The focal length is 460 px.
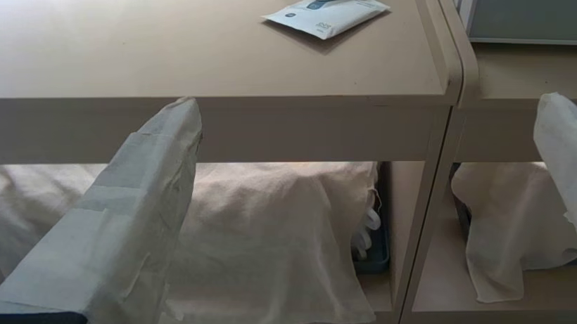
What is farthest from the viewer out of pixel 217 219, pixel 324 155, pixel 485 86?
pixel 217 219

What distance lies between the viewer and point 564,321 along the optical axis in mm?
818

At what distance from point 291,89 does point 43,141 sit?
0.884ft

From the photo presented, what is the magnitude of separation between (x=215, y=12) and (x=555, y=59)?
1.281ft

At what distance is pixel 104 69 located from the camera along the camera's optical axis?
0.483 m

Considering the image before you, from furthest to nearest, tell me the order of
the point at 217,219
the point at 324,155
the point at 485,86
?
1. the point at 217,219
2. the point at 324,155
3. the point at 485,86

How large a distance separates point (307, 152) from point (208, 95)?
0.401 feet

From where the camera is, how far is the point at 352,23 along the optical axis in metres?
0.508

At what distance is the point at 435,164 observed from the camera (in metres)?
0.516

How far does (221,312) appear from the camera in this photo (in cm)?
82.7

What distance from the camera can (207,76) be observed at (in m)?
0.466

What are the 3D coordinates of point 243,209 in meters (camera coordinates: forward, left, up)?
(0.765, 0.072, -0.076)

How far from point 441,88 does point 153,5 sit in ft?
1.206

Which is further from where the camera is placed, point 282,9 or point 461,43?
point 282,9

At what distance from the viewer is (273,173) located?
754 millimetres

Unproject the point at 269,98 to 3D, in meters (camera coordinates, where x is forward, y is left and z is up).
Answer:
(0.443, 0.018, 0.062)

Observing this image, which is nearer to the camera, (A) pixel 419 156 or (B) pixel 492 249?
(A) pixel 419 156

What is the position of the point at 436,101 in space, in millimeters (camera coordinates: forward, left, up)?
(434, -144, 59)

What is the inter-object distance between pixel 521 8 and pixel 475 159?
6.56 inches

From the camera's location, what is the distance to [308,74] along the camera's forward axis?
460 millimetres

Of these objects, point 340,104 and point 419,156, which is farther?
point 419,156

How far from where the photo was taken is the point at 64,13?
1.883 ft

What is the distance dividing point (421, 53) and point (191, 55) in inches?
9.64
